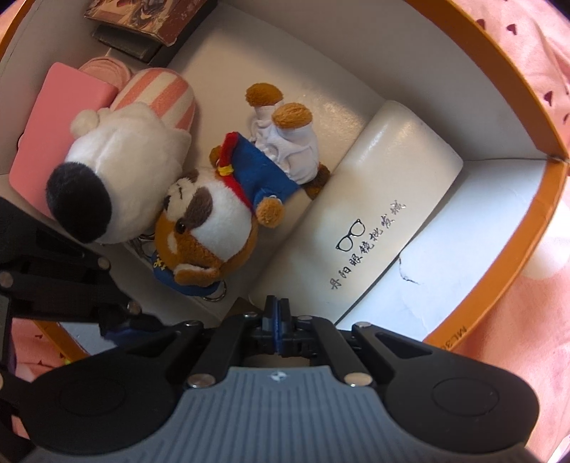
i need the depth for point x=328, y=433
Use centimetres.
3.5
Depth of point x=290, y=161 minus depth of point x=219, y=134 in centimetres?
-2.8
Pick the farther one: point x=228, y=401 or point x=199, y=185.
point x=199, y=185
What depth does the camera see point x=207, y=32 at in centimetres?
16.5
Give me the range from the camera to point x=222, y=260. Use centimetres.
14.8
